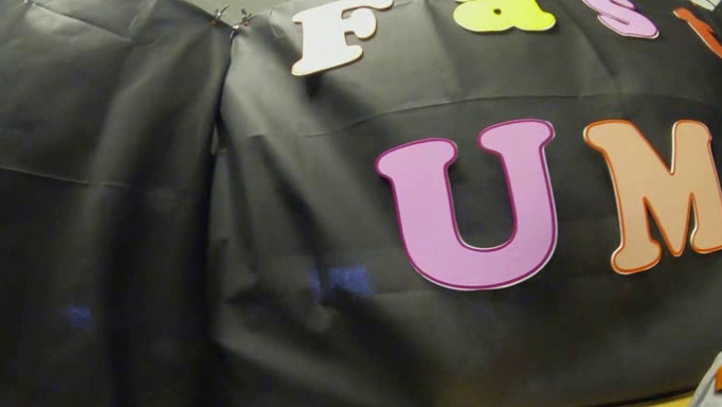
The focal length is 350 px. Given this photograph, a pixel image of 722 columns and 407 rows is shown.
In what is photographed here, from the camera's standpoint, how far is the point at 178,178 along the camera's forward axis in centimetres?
58.9

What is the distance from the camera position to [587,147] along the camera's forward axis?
510 mm

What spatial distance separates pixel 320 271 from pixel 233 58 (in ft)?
2.313

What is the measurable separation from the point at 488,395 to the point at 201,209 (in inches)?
28.41

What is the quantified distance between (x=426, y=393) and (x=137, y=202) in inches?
26.57

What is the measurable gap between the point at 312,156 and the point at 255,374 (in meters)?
0.524

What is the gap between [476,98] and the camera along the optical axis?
607 millimetres

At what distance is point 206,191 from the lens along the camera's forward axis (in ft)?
2.225

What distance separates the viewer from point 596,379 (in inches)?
17.31

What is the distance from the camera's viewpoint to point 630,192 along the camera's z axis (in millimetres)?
463

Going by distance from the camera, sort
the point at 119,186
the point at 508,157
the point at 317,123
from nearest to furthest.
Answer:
the point at 119,186 < the point at 508,157 < the point at 317,123

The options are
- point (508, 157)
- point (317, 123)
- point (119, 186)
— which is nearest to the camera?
point (119, 186)

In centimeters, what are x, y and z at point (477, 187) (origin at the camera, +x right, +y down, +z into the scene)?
(20.5, -3.9, 57.5)

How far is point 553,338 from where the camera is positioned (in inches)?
19.25

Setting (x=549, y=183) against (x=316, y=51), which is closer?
(x=549, y=183)

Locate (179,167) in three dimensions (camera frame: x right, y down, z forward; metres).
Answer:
(-0.350, -0.094, 0.595)

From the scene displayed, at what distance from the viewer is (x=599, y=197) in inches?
19.18

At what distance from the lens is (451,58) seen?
0.647 metres

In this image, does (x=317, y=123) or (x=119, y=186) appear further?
(x=317, y=123)

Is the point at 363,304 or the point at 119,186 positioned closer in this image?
the point at 119,186

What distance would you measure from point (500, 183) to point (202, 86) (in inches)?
26.97

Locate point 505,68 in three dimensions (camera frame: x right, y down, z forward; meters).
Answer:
(0.286, -0.327, 0.599)

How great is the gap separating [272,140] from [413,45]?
0.396 meters
